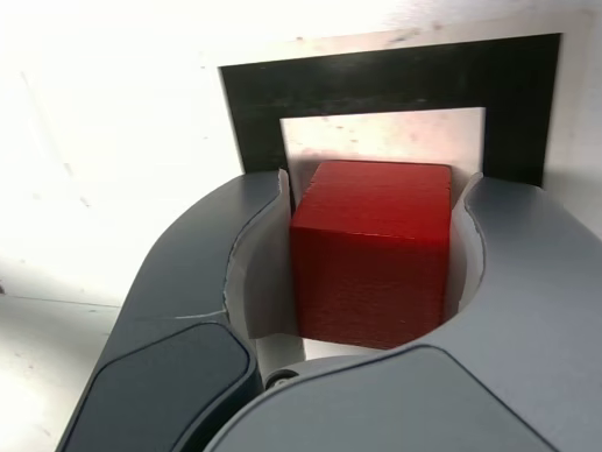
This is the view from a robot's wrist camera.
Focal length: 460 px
Please identify which of point x=29, y=155 and point x=540, y=1 is nearest the camera.
point x=540, y=1
Estimate how far point x=73, y=348 lies from point x=299, y=193 in the physical scene. Measure in metres. Just the number.
0.183
How far are point x=601, y=132 and point x=29, y=155 from each other, in metres? Just the number.
0.205
Next, the distance between point x=540, y=1 and point x=299, y=177. Measure in metres. Just the number.
0.085
How far into the scene is point x=73, y=348, counting from the camera, in metres? Just the number.
0.260
Give me the depth of point x=299, y=193. Measure in metres. Just the number.
0.161
Is point x=299, y=177 more in the foreground than point x=496, y=157? Write 1 for yes and 0 for no.
0
How far is point x=601, y=132 from me, looking through this camera, in metres? Just the number.
0.124
